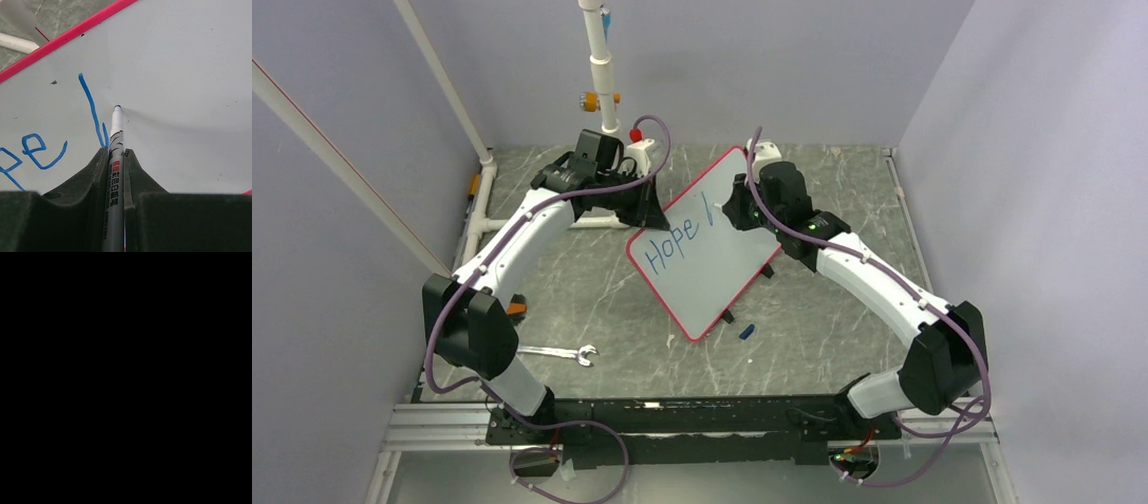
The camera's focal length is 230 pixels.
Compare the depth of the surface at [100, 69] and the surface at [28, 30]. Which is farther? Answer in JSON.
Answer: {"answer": "surface at [28, 30]"}
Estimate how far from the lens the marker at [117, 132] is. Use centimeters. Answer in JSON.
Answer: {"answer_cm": 16.1}
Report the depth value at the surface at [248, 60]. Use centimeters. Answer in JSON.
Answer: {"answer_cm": 18.8}
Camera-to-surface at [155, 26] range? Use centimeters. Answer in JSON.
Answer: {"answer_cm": 15.7}
